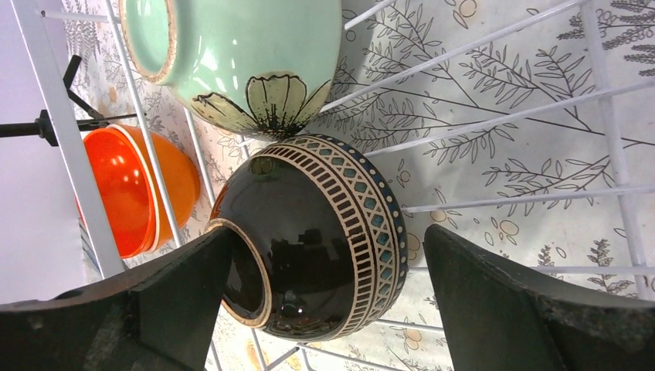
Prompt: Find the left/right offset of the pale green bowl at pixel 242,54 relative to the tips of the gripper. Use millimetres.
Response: The lateral shift required before the jaws line up with the pale green bowl at pixel 242,54 is 36 millimetres to the left.

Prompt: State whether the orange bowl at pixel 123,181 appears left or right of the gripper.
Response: To bring the tool in line with the orange bowl at pixel 123,181, nudge it left.

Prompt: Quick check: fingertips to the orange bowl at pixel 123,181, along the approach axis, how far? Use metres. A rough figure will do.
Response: The approach depth from the fingertips to the orange bowl at pixel 123,181 is about 0.12 metres.

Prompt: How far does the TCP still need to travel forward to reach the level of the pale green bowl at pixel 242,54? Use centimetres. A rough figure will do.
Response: The fingertips would draw level with the pale green bowl at pixel 242,54 after a forward move of 5 centimetres.

